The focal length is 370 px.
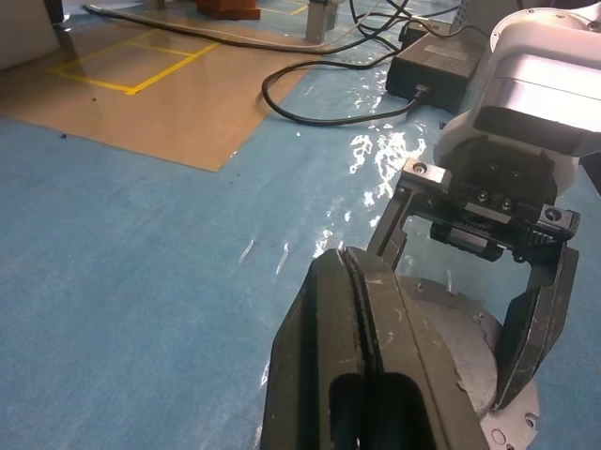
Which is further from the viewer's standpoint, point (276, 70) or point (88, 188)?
point (276, 70)

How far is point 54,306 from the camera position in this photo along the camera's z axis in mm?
202

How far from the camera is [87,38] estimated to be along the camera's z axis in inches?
21.37

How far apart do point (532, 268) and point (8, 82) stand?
0.528m

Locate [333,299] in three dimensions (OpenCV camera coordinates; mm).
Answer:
(6, 14, 73)

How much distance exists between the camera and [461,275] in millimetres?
250

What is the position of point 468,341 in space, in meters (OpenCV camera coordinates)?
(0.068, 0.047, 0.151)

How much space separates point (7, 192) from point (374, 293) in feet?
1.012

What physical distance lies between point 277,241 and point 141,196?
0.373ft

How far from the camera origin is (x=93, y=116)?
0.369 metres

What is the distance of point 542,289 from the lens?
0.490ft

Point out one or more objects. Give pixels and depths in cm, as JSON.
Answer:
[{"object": "lid", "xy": [470, 352], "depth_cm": 14.7}]

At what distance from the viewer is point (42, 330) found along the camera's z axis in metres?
0.191

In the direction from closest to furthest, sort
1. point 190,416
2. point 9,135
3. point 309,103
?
1. point 190,416
2. point 9,135
3. point 309,103

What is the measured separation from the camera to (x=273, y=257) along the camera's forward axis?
0.818ft

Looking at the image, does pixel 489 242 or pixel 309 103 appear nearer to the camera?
pixel 489 242

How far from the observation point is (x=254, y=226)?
0.271 meters

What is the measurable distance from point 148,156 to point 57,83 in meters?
0.198
